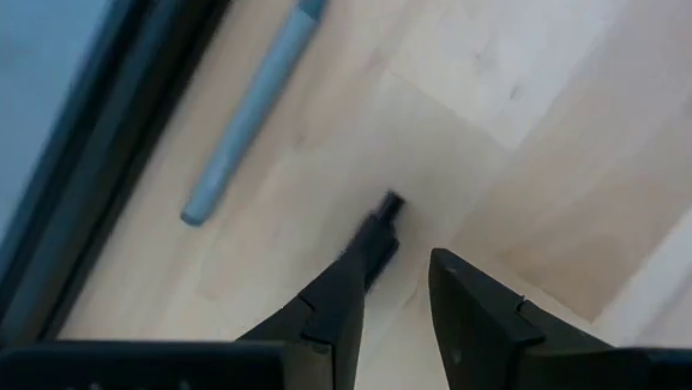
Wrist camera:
### Where along the depth axis is the grey pen at 252,102, counting from the camera? A rough figure will do.
12 centimetres

### Is distance camera to the point at 355,22 smaller than 7 centimetres?
no

### Do you think the point at 427,154 or the point at 164,281 is closer to the camera?
the point at 427,154

### how far away is the point at 175,187 from the camera in this shot
A rough figure will do.
13 centimetres

### I'd like the distance from the camera to the point at 233,113. A rough figure will do.
13 centimetres

